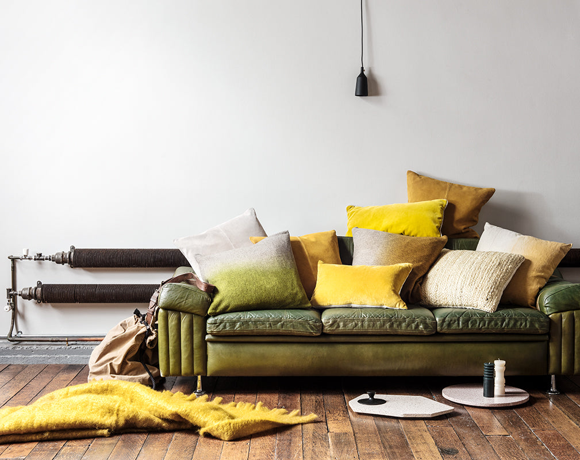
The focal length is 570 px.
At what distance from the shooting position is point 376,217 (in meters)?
3.82

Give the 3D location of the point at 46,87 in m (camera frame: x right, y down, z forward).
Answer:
(-1.71, -1.00, 4.04)

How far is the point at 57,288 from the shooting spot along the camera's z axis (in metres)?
4.00

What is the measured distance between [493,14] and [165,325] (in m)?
3.05

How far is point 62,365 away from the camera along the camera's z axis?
3764 mm

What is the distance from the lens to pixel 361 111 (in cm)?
408

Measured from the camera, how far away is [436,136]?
409 centimetres

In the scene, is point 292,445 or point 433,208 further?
point 433,208

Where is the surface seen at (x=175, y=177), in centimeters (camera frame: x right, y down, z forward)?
(-82, -37, 409)

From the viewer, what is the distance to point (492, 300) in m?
3.17

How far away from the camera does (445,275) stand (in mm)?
3383

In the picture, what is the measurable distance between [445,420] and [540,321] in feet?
2.74

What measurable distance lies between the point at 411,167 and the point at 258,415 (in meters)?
2.15

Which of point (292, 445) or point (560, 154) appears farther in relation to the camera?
point (560, 154)

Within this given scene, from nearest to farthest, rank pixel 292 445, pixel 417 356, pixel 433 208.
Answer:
1. pixel 292 445
2. pixel 417 356
3. pixel 433 208

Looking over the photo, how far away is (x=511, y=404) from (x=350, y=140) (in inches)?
80.4

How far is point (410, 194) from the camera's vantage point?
13.1 feet

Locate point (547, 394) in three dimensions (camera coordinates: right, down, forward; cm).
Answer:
(141, 90, 315)

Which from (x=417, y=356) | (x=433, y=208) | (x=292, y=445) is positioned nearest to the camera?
(x=292, y=445)

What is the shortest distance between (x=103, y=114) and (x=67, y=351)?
167 cm

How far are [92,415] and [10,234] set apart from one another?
1.98 metres

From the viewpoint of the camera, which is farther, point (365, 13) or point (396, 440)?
point (365, 13)

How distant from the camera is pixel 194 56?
403 cm
